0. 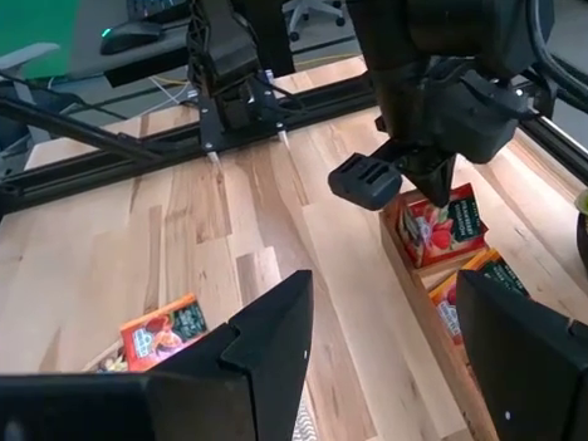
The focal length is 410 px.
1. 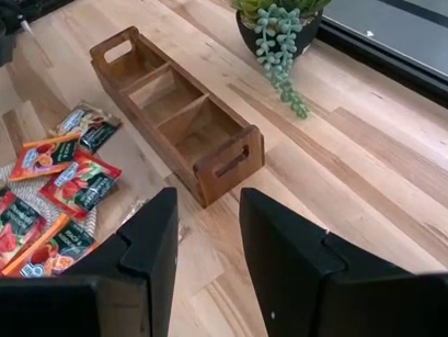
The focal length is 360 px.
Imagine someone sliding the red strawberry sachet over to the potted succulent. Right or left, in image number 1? Right
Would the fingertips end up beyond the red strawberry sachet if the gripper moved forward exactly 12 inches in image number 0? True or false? True
